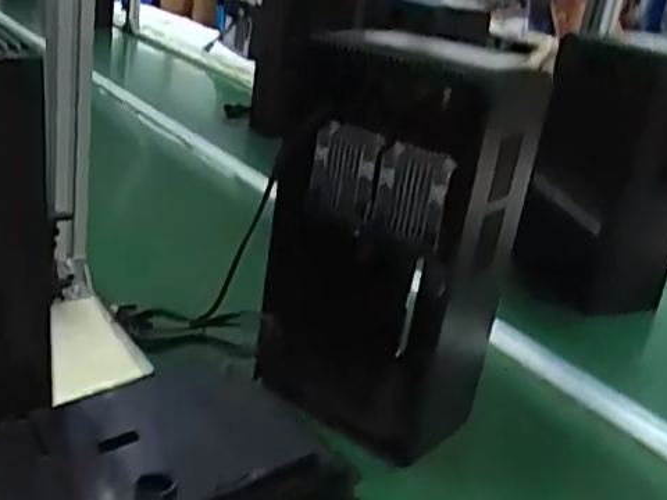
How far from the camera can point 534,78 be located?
1.979 feet

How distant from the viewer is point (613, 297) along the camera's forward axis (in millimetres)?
1103

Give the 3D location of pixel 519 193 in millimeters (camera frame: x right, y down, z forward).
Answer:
(163, -50, 700)

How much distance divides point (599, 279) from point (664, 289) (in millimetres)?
113

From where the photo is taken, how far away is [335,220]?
27.82 inches

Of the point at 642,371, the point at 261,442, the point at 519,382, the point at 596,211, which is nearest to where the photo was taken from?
the point at 261,442

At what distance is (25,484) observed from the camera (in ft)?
1.25

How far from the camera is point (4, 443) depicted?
1.339 feet

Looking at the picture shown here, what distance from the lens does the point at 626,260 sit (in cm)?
108.0

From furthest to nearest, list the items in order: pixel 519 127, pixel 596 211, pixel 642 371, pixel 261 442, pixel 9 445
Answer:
pixel 642 371
pixel 596 211
pixel 519 127
pixel 261 442
pixel 9 445

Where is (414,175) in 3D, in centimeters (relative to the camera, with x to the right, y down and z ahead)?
(6.9, -6.3, 66.9)

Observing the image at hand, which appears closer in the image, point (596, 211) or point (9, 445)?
point (9, 445)

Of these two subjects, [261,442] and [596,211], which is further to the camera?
[596,211]

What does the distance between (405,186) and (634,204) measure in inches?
19.57

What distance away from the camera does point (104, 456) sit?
41.1 centimetres

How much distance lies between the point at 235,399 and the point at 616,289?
758mm

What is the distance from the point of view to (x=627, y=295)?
3.650 ft

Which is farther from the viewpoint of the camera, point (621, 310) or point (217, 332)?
point (621, 310)

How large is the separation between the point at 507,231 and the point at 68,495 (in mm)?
462

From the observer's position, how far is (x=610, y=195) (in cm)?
102.1

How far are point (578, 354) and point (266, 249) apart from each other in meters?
0.59

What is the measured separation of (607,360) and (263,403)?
76.8cm

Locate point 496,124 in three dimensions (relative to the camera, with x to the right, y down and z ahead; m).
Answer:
(0.123, -0.095, 0.596)
